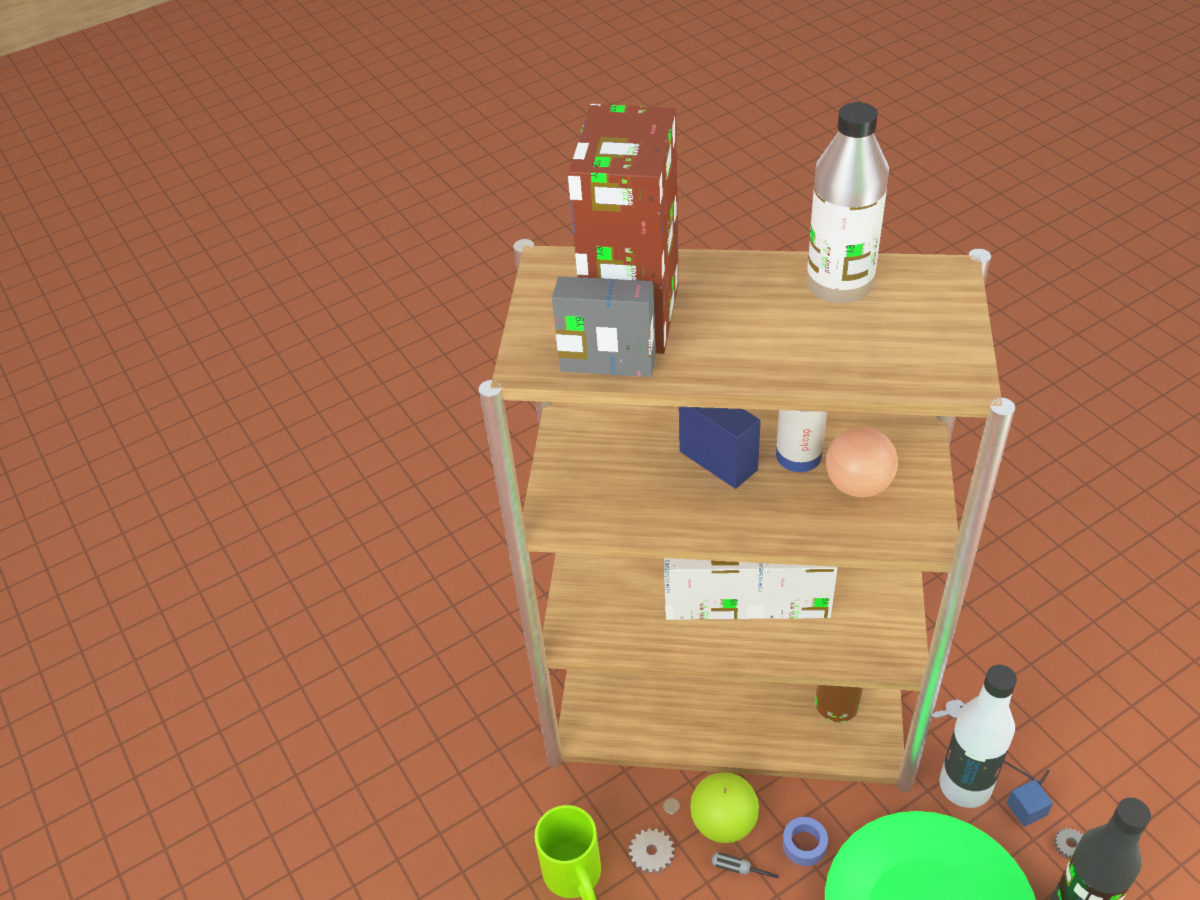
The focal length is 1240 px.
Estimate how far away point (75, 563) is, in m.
1.744
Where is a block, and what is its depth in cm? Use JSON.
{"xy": [1029, 803], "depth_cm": 138.9}
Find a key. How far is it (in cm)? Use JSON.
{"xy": [950, 709], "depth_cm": 150.6}
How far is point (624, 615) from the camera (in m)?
1.365
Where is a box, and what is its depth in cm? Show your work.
Location: (605, 326)
Endpoints: (555, 324), (654, 329)
Span in the image = √((654 - 555)² + (329 - 324)²) = 99 px
Real span ≈ 8.0 cm
Depth = focal length × real span / span in the image = 1240 × 8.0 / 99 = 100.2 cm
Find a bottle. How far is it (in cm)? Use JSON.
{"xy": [1106, 857], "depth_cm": 120.7}
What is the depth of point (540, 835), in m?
1.358
